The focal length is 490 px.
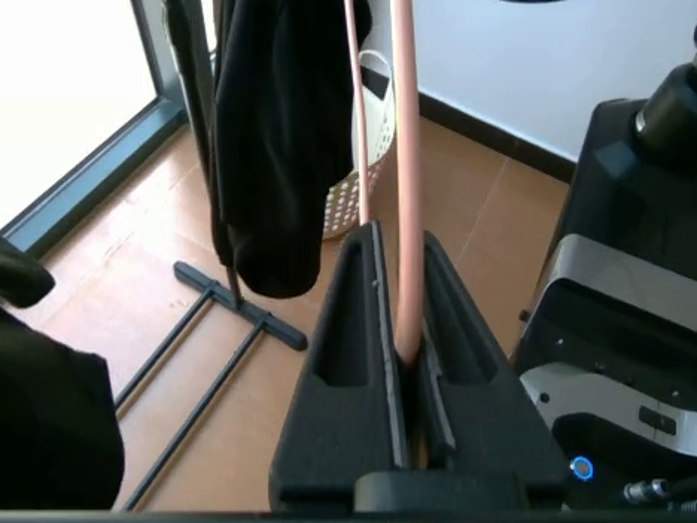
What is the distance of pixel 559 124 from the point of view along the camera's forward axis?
144.1 centimetres

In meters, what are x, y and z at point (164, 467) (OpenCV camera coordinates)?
(-0.394, 0.441, 1.032)

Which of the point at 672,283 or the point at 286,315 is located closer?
the point at 672,283

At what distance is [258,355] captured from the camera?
1.18 m

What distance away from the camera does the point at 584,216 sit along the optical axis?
0.43 m

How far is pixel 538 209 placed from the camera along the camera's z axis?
4.923 feet

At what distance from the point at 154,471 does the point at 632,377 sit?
95.9 centimetres

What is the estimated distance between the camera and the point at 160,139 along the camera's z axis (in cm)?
149.5

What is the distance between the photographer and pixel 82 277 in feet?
4.16

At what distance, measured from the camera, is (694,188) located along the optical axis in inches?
17.81

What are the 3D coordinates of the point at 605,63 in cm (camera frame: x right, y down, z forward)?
(67.2, -51.9, 124.7)

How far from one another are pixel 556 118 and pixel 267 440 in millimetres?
1203

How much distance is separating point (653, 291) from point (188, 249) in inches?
46.11

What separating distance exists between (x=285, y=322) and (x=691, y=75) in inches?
38.80

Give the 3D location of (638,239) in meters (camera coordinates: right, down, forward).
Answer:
(0.257, -0.020, 0.423)

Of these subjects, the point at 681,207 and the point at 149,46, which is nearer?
the point at 681,207

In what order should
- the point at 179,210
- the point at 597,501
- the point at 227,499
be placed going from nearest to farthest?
the point at 597,501 → the point at 227,499 → the point at 179,210

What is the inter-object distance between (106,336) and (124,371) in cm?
11.0

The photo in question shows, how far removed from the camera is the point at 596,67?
126.5cm

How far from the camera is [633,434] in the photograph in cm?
35.0

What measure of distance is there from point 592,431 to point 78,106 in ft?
4.75

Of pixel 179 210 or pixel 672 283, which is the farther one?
pixel 179 210

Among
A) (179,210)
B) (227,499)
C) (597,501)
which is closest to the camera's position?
(597,501)
